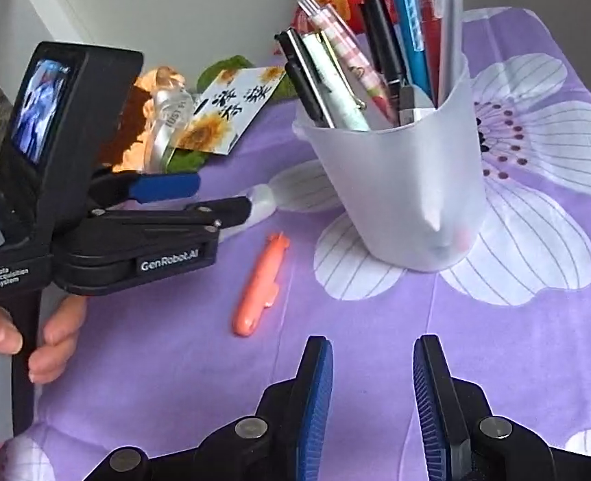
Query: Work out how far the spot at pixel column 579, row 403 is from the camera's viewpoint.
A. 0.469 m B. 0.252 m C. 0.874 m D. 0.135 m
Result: D. 0.135 m
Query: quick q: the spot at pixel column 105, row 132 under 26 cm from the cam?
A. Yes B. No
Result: A. Yes
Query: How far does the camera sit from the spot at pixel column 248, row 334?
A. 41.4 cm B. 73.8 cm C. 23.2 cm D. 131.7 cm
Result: C. 23.2 cm
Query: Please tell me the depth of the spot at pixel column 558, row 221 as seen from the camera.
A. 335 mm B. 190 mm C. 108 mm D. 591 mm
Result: B. 190 mm
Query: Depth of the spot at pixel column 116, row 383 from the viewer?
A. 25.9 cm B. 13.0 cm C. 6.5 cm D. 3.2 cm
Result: A. 25.9 cm
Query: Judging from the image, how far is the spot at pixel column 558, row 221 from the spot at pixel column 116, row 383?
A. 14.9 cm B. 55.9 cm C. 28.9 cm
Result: C. 28.9 cm
